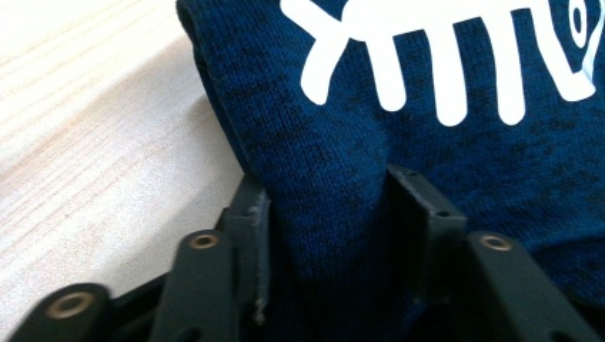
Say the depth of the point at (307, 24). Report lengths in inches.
3.5
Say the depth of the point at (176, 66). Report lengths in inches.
4.7
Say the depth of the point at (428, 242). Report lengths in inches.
2.8
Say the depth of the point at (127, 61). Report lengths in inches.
4.5
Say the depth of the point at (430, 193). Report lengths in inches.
3.1
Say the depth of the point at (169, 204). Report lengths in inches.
4.1
